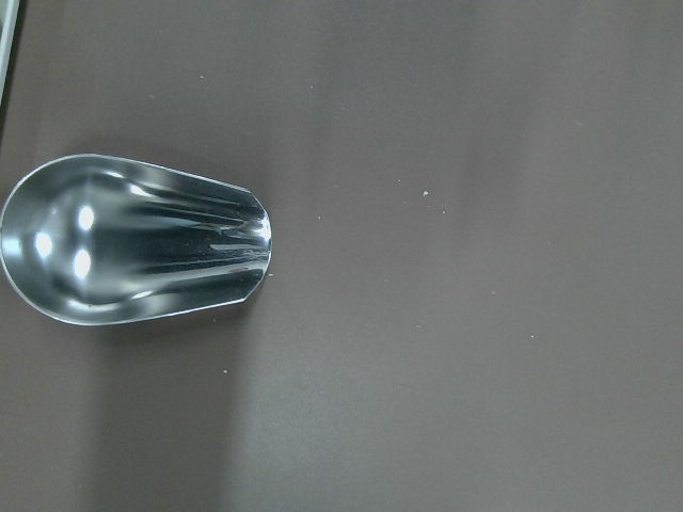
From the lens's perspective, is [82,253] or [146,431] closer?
[82,253]

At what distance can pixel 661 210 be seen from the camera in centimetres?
32.7

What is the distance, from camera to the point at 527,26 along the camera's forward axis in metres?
0.315

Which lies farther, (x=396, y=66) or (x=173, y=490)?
(x=173, y=490)

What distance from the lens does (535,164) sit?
1.057 ft

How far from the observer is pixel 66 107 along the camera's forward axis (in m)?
0.312

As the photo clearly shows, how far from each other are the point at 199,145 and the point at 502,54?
7.97 inches

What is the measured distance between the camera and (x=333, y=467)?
0.337 meters

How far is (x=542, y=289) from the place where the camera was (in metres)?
0.330

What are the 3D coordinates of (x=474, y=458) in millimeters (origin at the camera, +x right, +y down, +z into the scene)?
(90, 140, 339)

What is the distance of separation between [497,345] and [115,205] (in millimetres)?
260

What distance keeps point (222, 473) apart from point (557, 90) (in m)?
0.337

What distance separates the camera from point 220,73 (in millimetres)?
313

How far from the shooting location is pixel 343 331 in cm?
32.9

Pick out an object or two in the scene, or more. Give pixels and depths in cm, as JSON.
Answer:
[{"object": "steel scoop", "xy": [140, 241], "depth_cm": 30.5}]

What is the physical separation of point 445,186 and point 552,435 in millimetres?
187

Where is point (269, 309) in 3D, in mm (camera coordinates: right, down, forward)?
(-49, 37, 327)

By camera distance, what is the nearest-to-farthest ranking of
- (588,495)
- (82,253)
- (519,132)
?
(82,253) → (519,132) → (588,495)
